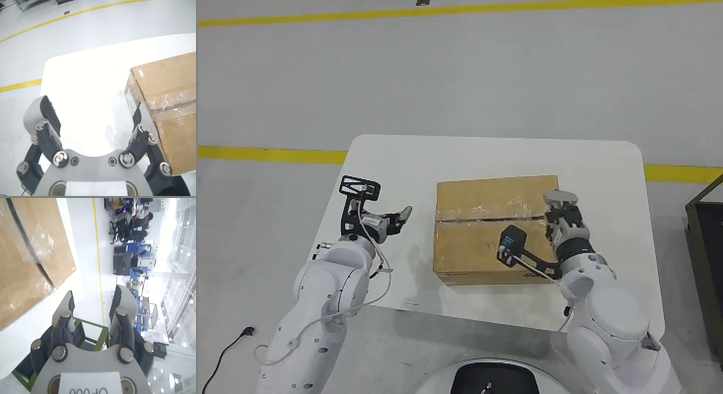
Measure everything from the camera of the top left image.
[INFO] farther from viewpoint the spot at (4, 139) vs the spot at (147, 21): The spot at (147, 21)
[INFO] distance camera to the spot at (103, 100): 15 inches
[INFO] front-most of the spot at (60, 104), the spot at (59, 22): The spot at (60, 104)
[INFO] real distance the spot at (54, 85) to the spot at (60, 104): 5 inches
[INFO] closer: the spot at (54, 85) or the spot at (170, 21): The spot at (54, 85)
